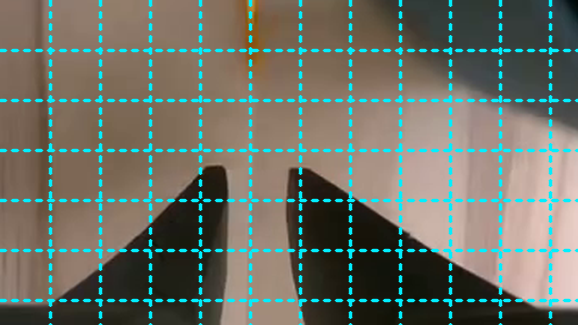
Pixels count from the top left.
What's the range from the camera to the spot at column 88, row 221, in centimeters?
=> 11.3 centimetres
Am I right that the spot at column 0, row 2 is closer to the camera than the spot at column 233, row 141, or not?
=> yes
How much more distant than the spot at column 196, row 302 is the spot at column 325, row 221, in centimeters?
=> 2.3 centimetres
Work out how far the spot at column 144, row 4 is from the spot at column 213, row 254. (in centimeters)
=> 5.8 centimetres
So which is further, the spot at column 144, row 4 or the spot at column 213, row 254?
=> the spot at column 144, row 4
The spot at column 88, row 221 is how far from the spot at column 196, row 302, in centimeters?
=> 6.1 centimetres
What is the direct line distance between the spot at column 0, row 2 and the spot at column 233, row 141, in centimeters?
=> 5.8 centimetres
